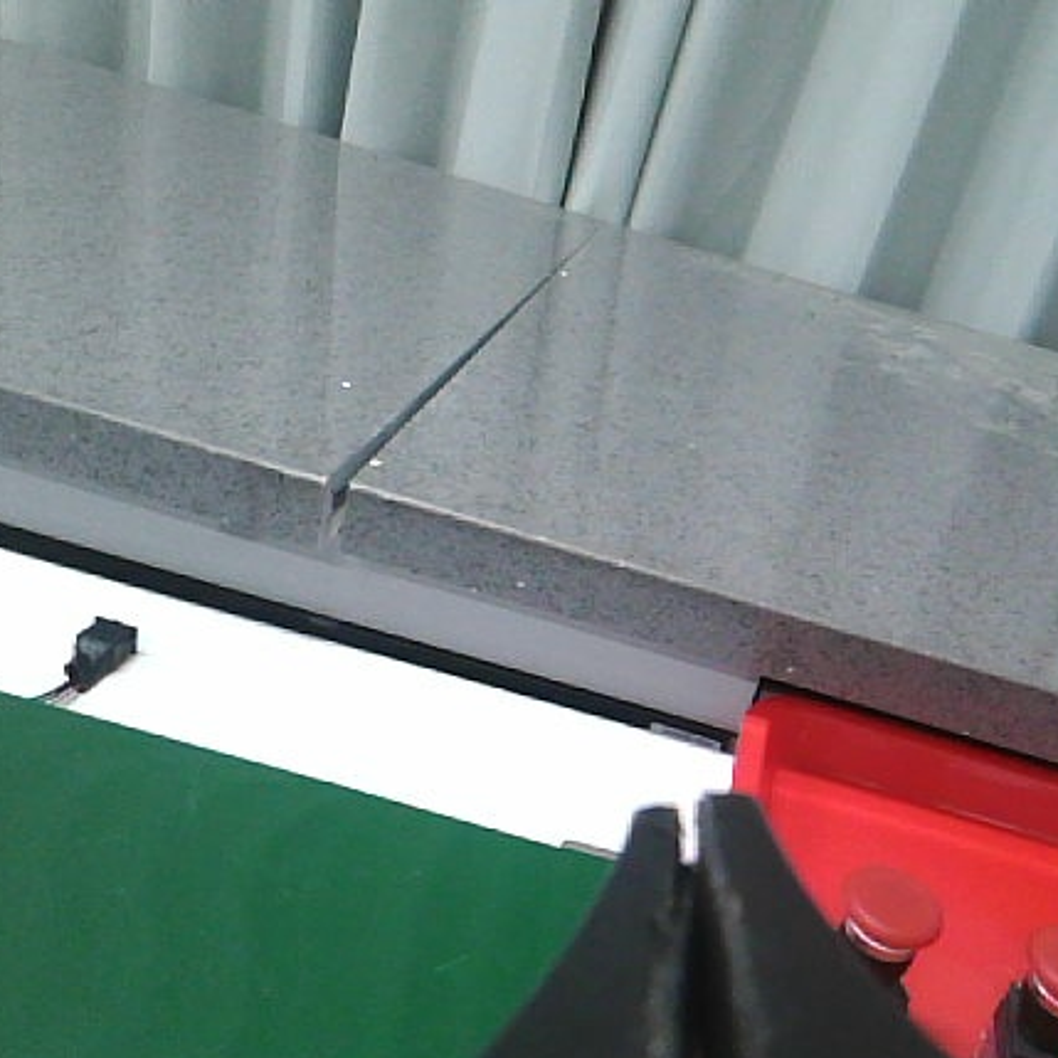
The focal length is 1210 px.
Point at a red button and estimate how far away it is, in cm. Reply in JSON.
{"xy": [893, 911], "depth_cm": 44.9}
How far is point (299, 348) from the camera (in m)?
0.698
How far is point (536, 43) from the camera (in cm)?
106.0
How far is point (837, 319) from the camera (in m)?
1.043
